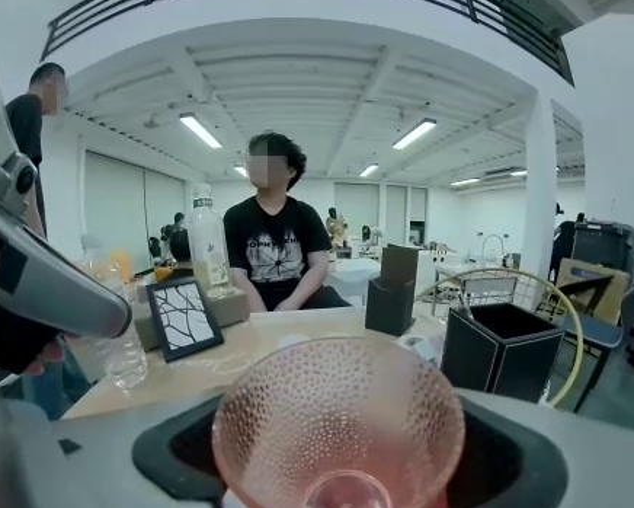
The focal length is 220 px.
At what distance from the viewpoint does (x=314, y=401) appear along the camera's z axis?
9.8 centimetres

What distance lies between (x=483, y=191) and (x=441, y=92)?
11.850 feet

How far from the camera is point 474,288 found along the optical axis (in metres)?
1.55

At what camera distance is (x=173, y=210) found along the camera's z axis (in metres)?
4.89

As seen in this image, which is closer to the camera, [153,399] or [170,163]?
[153,399]

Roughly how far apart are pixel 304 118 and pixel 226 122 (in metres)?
1.18

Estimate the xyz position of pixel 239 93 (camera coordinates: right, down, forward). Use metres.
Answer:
(-1.004, -2.006, 2.438)

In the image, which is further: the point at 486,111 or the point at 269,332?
the point at 486,111

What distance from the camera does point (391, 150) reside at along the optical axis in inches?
165.93

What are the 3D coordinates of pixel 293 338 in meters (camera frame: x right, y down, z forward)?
(-0.047, 0.158, 0.395)

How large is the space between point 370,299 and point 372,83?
2545 mm

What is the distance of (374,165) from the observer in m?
4.53

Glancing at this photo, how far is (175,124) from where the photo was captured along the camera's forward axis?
2.92 meters

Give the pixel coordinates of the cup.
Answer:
(338,446)

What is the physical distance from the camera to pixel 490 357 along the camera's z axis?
13.3cm

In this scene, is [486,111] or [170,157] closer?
[486,111]

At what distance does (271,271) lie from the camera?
927mm

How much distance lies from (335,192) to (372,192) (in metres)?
0.88
